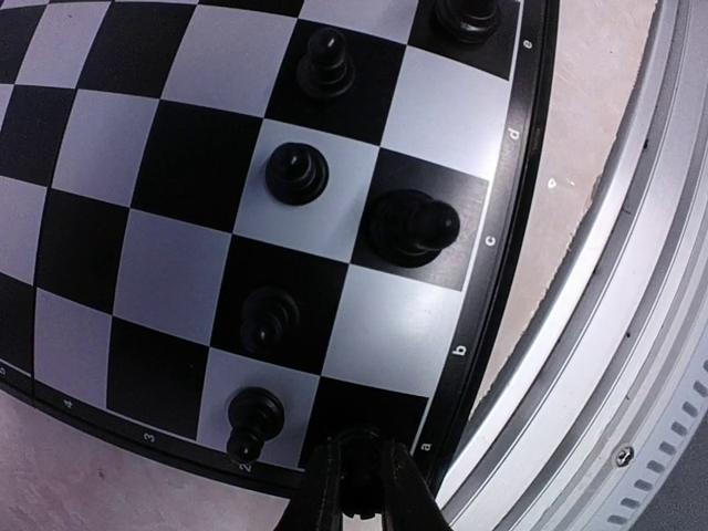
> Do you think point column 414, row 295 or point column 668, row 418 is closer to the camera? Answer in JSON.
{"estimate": "point column 414, row 295"}
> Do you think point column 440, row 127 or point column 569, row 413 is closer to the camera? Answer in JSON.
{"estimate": "point column 440, row 127"}
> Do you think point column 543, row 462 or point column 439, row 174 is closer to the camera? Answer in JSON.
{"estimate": "point column 439, row 174"}
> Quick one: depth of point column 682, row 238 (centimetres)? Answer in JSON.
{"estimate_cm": 12.6}
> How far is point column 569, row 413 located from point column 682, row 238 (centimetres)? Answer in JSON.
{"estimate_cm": 8.9}
